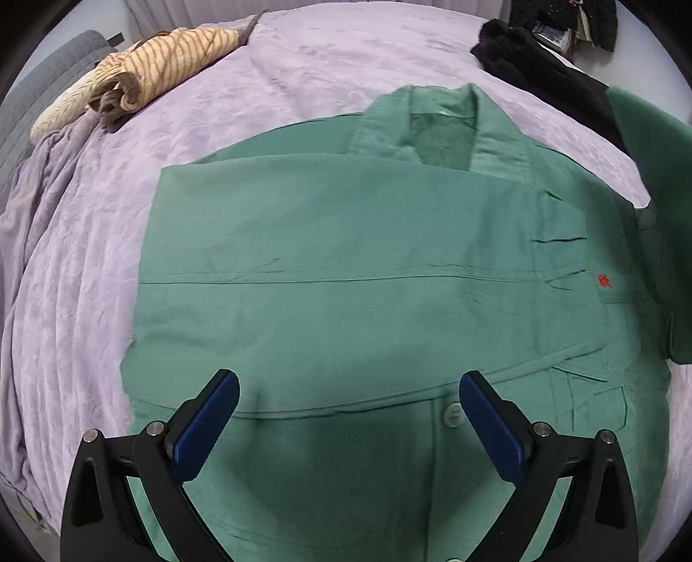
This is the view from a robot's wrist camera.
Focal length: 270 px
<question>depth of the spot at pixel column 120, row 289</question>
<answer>18.5 centimetres</answer>
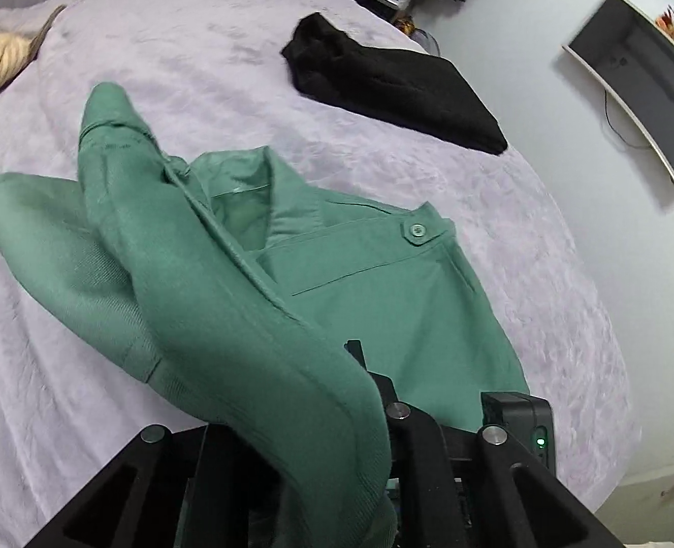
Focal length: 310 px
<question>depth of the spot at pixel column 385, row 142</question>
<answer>44.1 centimetres</answer>
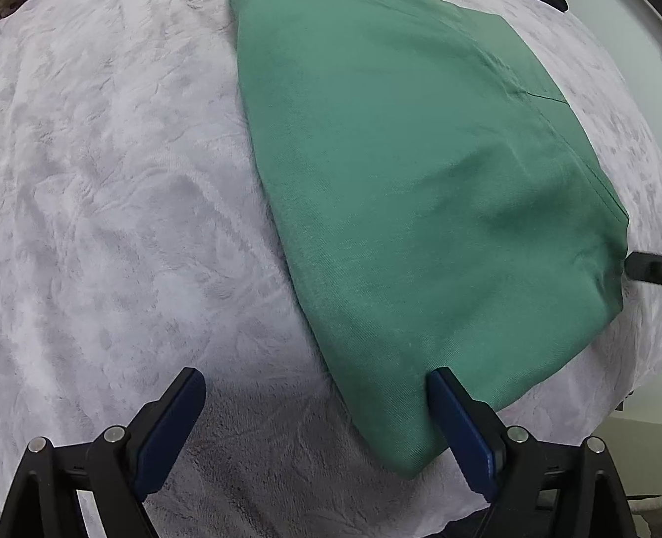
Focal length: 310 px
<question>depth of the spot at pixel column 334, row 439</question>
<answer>13.0 centimetres</answer>
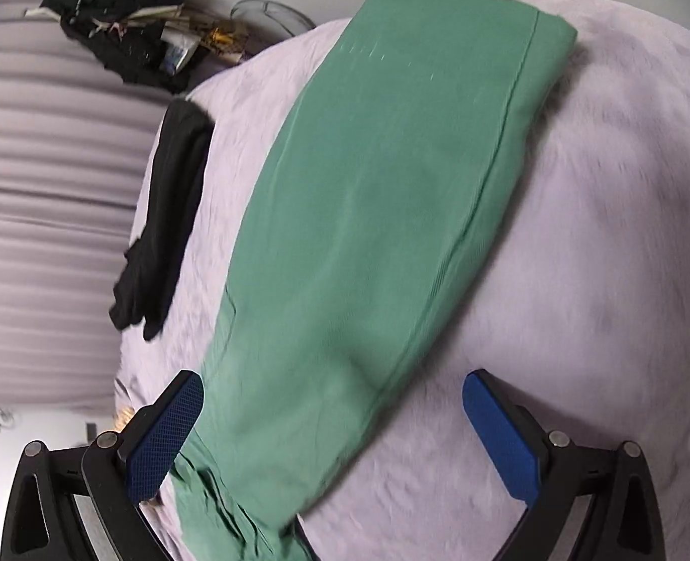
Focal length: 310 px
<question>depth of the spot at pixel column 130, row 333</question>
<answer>97.6 centimetres</answer>
